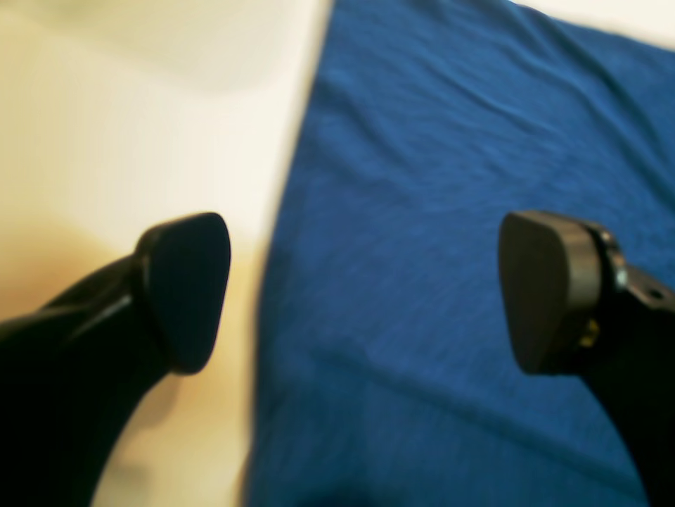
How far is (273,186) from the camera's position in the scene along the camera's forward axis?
23.4 centimetres

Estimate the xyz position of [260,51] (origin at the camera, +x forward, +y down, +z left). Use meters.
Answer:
(0.250, -0.129, 0.048)

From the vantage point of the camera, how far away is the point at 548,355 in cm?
7.2

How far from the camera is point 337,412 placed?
20.9cm

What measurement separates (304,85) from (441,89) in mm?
91

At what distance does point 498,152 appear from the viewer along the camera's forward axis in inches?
9.79

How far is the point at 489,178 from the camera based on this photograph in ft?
0.801

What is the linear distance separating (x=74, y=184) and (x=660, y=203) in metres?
0.371

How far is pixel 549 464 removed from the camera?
20.8cm

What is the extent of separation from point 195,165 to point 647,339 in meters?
0.228

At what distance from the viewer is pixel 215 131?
0.237 meters

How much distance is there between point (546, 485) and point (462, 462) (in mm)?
52

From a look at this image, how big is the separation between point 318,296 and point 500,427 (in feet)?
0.425

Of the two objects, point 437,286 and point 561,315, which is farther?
point 437,286

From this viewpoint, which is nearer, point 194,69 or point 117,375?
point 117,375

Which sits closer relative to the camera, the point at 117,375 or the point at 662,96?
the point at 117,375

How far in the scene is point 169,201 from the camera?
0.226 metres

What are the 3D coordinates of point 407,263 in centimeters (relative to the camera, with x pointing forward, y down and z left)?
(23.0, 0.6, -4.3)

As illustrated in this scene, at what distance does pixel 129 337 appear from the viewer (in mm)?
71

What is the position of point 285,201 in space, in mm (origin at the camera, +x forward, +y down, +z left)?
(233, -31, 31)

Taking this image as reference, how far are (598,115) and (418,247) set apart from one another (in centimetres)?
17.1
